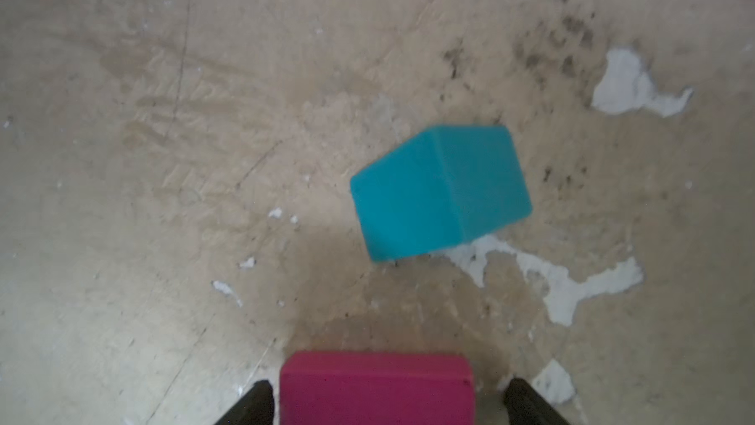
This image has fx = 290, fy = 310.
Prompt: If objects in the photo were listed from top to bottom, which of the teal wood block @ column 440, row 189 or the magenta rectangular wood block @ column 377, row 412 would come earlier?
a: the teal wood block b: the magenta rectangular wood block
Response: a

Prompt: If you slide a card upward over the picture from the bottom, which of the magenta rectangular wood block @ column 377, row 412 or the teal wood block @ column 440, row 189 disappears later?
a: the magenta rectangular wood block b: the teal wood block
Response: b

